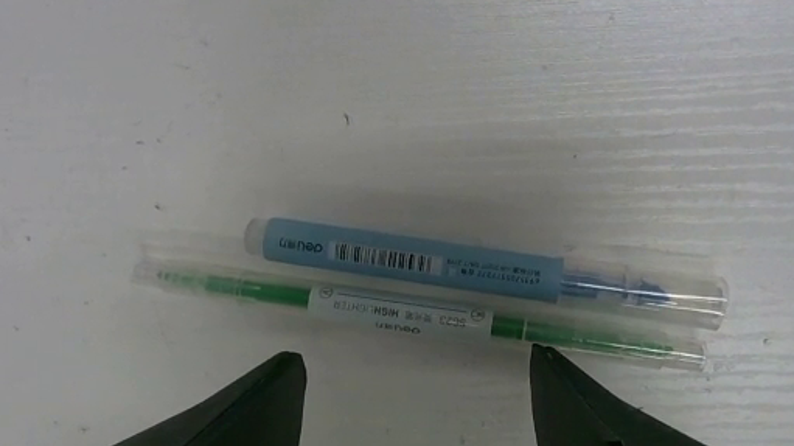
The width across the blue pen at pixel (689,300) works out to 0.011m.
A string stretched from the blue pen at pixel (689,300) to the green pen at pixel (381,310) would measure 0.078m.
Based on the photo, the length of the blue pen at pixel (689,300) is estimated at 0.127m.
